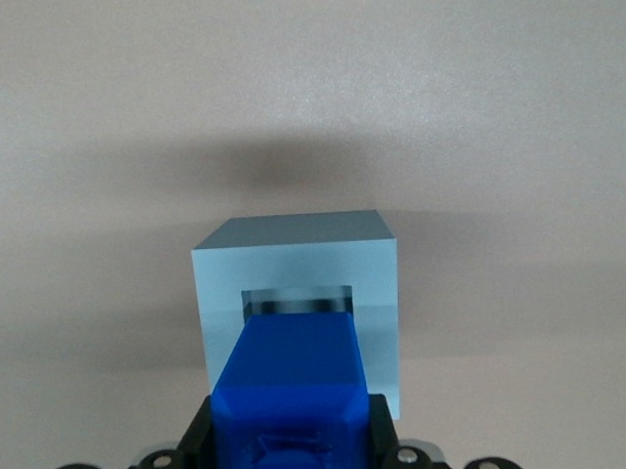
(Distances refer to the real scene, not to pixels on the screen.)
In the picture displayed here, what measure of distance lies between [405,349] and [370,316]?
10.1 centimetres

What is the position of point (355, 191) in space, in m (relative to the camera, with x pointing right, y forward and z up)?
(0.026, 0.272, 0.026)

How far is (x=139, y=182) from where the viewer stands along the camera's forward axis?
0.275m

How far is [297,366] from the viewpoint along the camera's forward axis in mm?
145

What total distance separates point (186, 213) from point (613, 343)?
288 millimetres

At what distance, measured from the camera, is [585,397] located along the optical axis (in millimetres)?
297

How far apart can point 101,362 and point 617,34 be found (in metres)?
0.371

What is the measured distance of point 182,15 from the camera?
0.836ft

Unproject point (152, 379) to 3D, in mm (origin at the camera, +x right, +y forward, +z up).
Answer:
(-107, 302, -97)

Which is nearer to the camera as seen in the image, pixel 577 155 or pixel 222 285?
pixel 222 285

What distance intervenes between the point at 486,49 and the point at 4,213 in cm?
30.1

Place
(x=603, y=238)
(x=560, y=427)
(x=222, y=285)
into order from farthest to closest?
(x=560, y=427) → (x=603, y=238) → (x=222, y=285)

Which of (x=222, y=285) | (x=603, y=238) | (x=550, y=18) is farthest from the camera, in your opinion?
(x=603, y=238)

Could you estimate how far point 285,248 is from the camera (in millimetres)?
200

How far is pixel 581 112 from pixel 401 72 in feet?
0.353

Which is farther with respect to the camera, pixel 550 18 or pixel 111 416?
pixel 111 416

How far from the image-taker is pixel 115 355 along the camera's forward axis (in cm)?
29.9

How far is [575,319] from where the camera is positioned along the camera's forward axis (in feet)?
0.935

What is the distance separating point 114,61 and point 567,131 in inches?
10.37

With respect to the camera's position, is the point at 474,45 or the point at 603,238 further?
the point at 603,238

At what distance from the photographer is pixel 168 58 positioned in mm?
260

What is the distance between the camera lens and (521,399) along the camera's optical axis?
0.298m

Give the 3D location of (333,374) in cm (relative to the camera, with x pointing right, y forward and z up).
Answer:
(0.6, 13.8, -4.3)
